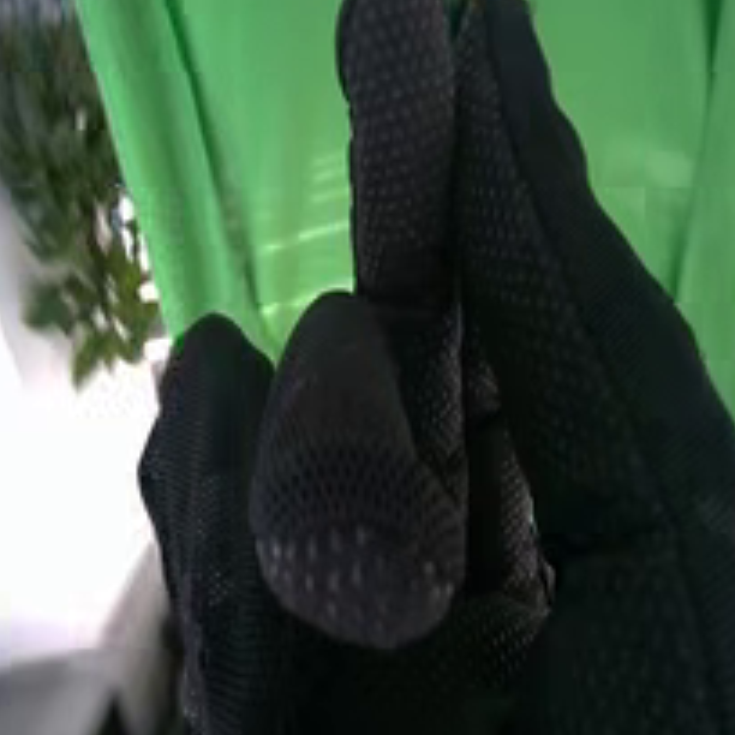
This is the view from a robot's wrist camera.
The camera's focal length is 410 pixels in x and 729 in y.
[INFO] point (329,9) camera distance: 41.9 in
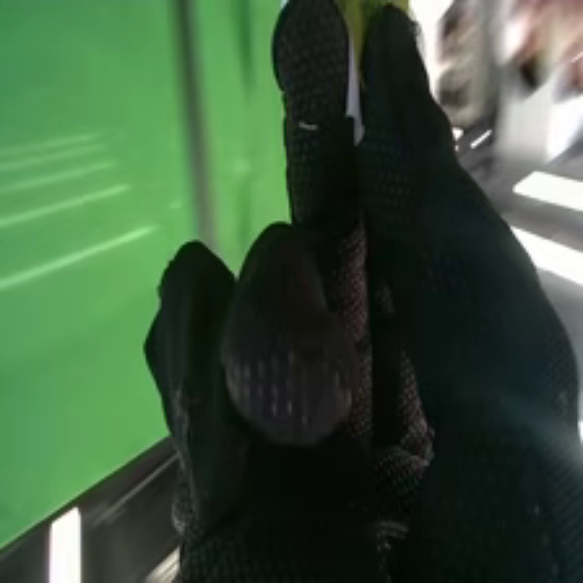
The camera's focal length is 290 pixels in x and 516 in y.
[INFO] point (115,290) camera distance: 40.6 in
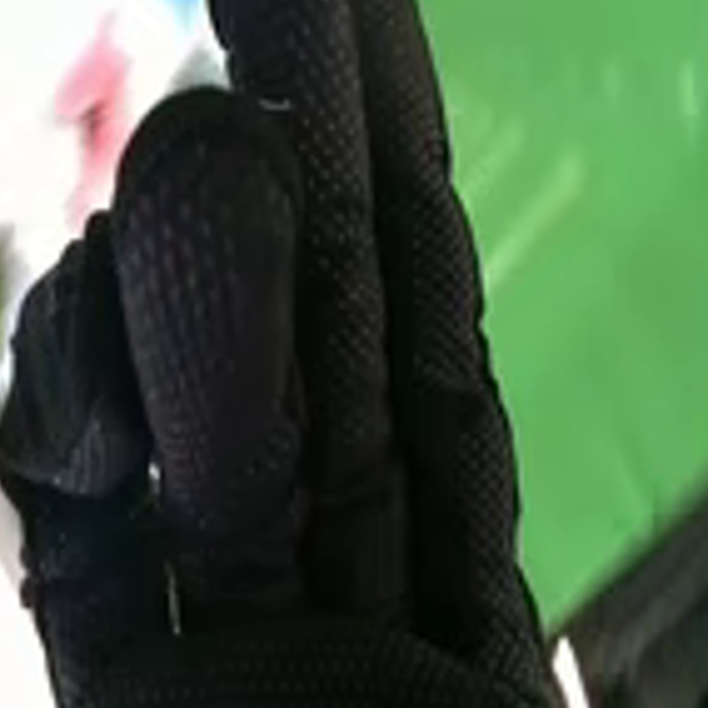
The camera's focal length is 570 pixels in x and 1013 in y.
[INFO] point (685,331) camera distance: 51.0 in
